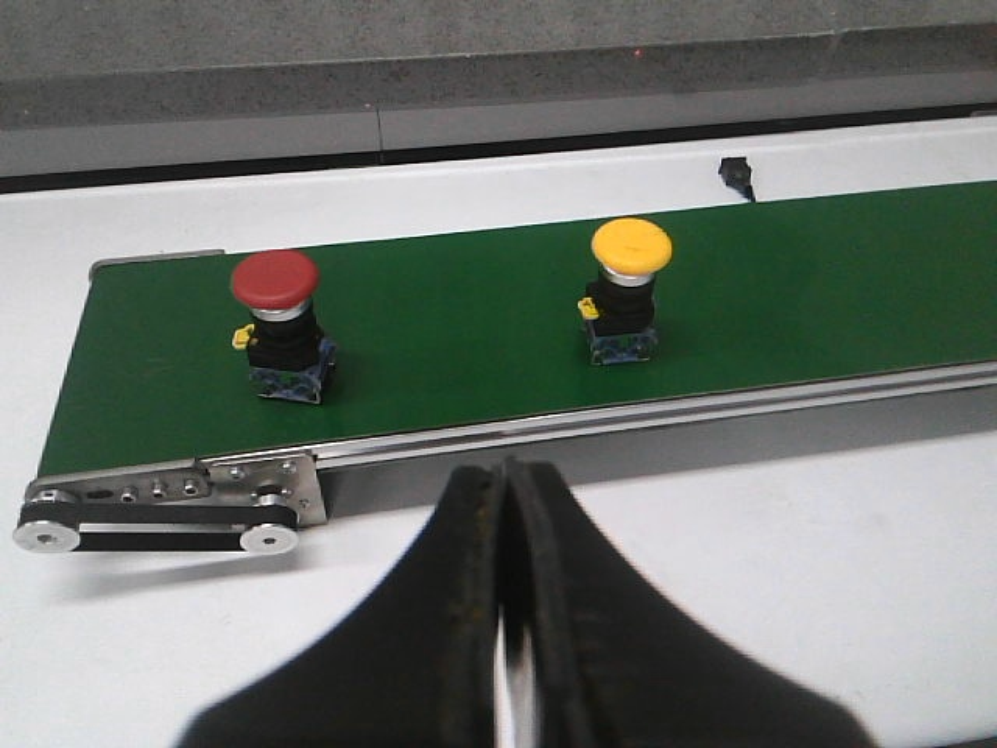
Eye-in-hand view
Is the red button seen at x=274, y=279's pixel x-coordinate less than half the image width? yes
When adding a border on one side to centre the red button seen at x=274, y=279, which side is left without a border, right or left? right
